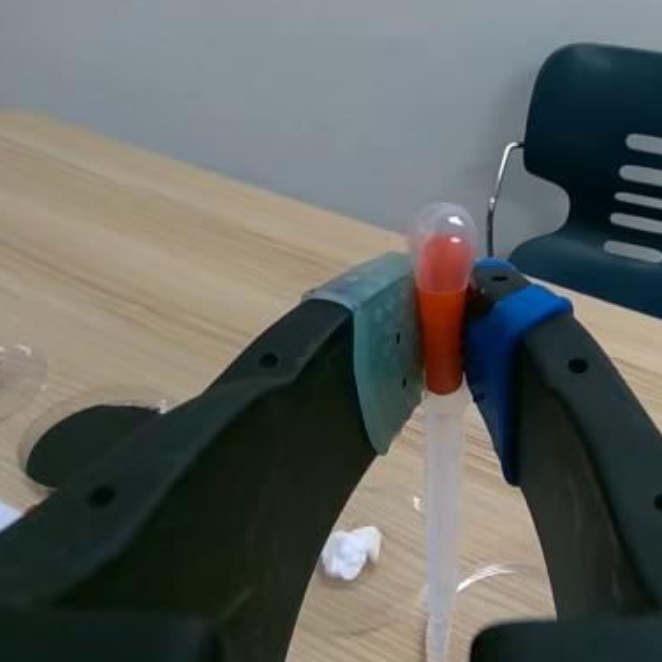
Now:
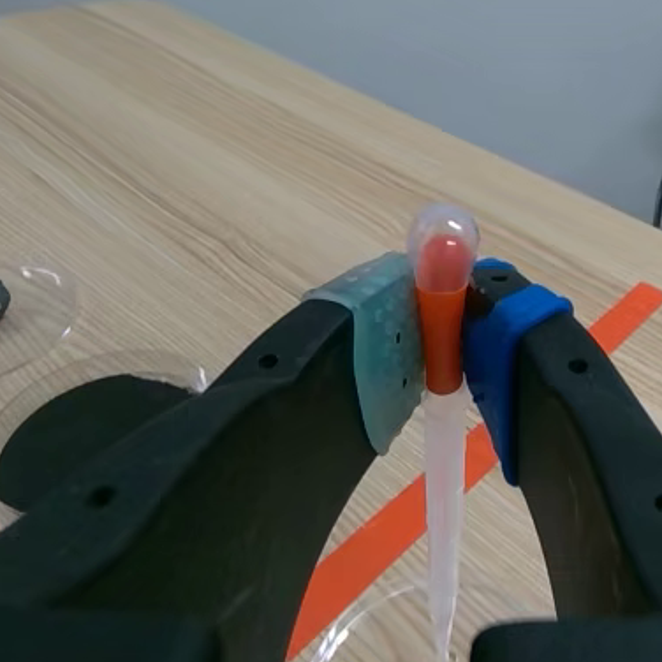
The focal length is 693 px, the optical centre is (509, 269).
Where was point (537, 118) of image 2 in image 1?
[379, 174]
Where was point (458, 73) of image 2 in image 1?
[305, 142]
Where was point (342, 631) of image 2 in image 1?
hidden
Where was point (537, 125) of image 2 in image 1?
[380, 180]
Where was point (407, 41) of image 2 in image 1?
[255, 119]
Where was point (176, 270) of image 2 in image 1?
[116, 331]
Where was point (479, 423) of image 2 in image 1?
hidden
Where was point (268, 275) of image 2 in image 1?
[190, 327]
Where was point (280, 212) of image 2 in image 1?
[186, 279]
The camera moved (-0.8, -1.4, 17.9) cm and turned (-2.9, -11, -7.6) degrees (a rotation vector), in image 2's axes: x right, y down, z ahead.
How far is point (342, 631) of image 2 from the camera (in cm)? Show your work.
Match in image 1: hidden, so can't triangulate
Depth by eye: about 23.6 cm
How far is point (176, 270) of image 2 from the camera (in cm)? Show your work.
Match in image 1: (116, 331)
Lens distortion: small
Corrected for the turn = (116, 331) rotated by (2.9, 11, 7.6) degrees = (274, 252)
Parallax in x = 274 - 176 = 98 px
Pixels from centre = 274 - 509 = -235 px
Depth = (focal length * move right - pixels from centre * move ahead) / parallax = (693 * (-0.8) - (-235) * 17.9) / 98 = (-554.4 - (-4206.5)) / 98 = 3652.1 / 98 = 37.3 cm
